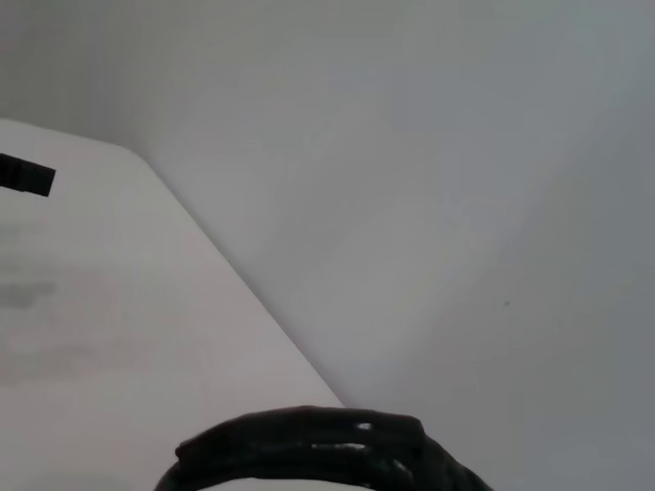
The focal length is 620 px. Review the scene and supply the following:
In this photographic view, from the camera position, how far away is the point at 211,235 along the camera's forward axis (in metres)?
0.67

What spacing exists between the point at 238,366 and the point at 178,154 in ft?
1.03

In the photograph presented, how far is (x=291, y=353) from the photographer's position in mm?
556

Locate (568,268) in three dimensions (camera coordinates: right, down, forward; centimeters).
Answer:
(16.0, 1.5, 42.6)

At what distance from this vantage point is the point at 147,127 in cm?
75.3

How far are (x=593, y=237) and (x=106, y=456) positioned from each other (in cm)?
33.1

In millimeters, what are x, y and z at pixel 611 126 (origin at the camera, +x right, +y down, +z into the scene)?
(181, -79, 410)

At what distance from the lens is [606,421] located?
0.41 m

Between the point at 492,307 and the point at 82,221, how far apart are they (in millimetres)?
358

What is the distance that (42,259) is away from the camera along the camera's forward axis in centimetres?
47.3

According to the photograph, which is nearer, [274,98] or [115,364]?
[115,364]

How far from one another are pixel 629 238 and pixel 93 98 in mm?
694

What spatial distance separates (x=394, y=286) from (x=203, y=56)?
0.35 meters

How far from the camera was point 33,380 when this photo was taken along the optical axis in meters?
0.37

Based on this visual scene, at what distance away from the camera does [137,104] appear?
2.517ft

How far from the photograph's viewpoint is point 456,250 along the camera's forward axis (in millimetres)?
480

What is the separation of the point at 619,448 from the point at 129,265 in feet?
1.31

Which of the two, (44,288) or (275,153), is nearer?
(44,288)

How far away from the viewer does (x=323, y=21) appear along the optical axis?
572mm

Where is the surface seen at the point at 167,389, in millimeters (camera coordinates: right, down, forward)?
(-115, 98, 427)
